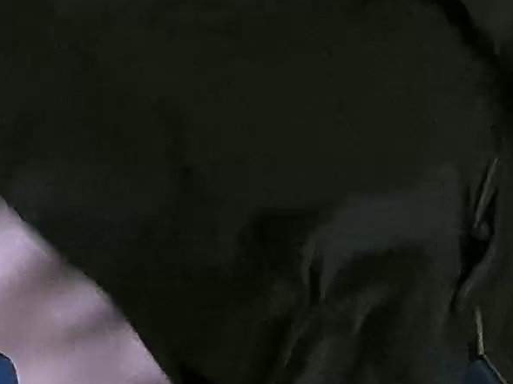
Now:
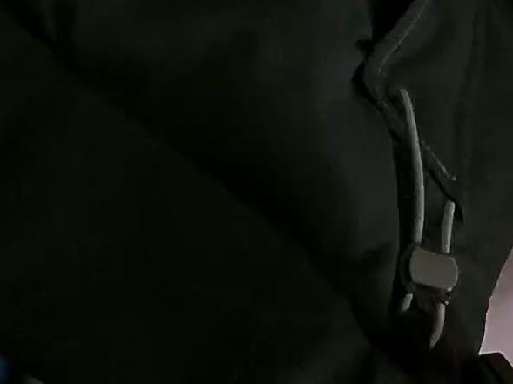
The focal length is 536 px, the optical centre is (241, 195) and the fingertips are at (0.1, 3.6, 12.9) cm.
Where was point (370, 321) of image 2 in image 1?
out of view
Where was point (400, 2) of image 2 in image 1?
[480, 247]
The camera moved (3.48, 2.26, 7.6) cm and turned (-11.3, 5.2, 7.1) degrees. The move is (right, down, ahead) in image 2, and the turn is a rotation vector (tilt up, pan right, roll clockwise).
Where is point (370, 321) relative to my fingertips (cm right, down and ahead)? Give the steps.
Match in image 1: out of view, so can't triangulate
Depth by eye ≈ 10.7 cm
Right of the camera ≈ 2.7 cm
Down from the camera ≈ 2.6 cm
Offset = (right, down, depth) − fingertips = (2.7, 2.6, 10.7) − (0.1, 3.6, 12.9) = (2.6, -1.0, -2.2) cm
Between the fingers? maybe
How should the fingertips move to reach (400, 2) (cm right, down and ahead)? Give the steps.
Match in image 1: (480, 247)
Lens distortion: too large to triangulate
Depth by eye ≈ 15.2 cm
Right of the camera ≈ 4.9 cm
Down from the camera ≈ -6.0 cm
Offset = (right, down, depth) − fingertips = (4.9, -6.0, 15.2) − (0.1, 3.6, 12.9) = (4.8, -9.6, 2.3) cm
Between the fingers? no
